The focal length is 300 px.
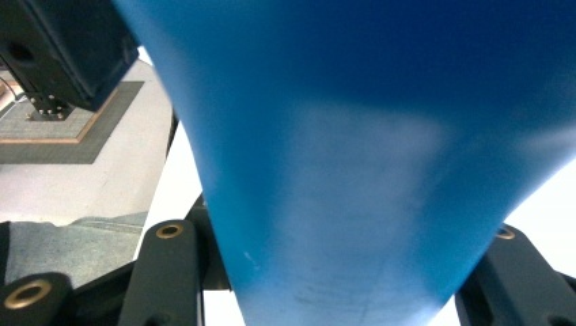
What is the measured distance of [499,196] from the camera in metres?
0.05

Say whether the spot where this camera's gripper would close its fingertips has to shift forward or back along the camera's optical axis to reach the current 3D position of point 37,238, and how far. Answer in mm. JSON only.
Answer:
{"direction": "forward", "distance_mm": 193}

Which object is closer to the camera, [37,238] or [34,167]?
[37,238]

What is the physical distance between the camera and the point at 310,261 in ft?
0.20

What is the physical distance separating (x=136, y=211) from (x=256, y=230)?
1.07 metres

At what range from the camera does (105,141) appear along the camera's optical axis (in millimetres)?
1231

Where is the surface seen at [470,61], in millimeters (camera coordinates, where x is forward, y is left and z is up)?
(34, -21, 12)

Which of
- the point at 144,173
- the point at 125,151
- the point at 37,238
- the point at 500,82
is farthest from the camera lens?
the point at 125,151

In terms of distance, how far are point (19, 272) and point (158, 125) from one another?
1109mm

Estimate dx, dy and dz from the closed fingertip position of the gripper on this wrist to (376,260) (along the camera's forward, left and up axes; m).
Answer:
(-0.054, -0.009, -0.011)

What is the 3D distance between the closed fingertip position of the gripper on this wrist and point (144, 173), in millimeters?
1136

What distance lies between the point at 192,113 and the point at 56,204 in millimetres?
1258

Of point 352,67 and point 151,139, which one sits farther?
point 151,139

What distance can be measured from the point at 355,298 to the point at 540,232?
194 millimetres

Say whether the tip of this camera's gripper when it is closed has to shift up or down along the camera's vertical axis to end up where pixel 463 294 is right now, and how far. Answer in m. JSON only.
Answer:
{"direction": "down", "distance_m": 0.024}

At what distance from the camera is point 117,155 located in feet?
3.85

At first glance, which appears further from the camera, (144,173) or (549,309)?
(144,173)

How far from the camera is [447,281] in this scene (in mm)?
68

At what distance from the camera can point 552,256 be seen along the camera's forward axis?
0.18 metres

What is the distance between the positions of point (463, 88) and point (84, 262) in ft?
1.16

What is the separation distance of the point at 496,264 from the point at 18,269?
0.37 meters

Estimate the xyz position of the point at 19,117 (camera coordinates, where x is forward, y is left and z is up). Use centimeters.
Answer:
(136.2, 124.2, 21.4)

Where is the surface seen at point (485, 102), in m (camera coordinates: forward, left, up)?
(0.037, -0.025, 0.008)

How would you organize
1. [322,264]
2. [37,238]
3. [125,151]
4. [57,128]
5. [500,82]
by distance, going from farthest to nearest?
[57,128]
[125,151]
[37,238]
[322,264]
[500,82]

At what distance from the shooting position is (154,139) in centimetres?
124.0

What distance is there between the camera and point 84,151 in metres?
1.20

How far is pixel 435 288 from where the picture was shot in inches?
2.71
